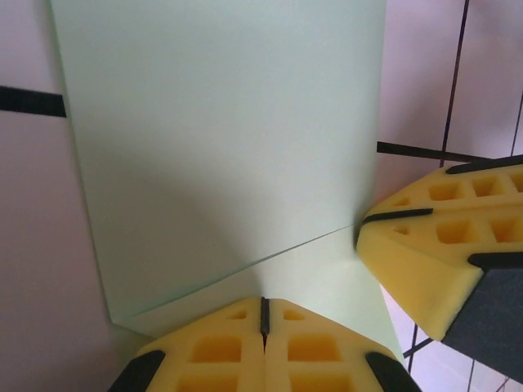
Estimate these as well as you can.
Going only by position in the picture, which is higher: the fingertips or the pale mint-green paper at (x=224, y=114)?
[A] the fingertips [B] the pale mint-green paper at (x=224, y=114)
B
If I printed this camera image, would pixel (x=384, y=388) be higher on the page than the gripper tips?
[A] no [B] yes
A
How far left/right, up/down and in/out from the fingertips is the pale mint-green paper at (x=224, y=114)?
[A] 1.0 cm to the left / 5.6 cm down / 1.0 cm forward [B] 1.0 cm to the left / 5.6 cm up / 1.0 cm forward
B
